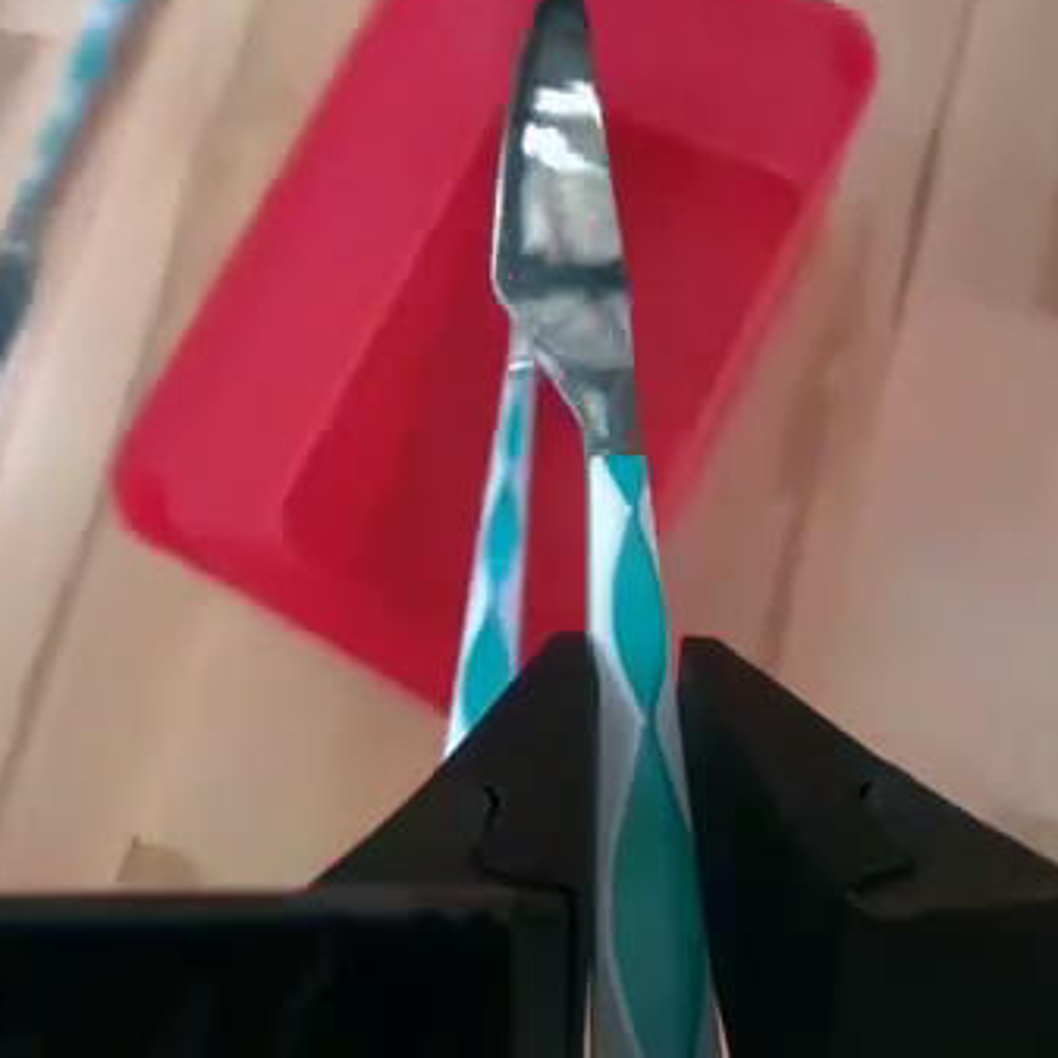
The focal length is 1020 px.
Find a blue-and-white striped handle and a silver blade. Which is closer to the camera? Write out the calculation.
Blue-and-white striped handle: pixel (76, 83), depth ≈ 34.8 cm
Silver blade: pixel (557, 243), depth ≈ 13.9 cm
Compare the depths: 13.9 < 34.8
Closer to the camera: silver blade
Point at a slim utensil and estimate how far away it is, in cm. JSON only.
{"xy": [7, 287], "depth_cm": 34.2}
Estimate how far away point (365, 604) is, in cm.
29.1
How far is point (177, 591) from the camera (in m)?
0.309
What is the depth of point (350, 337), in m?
0.307
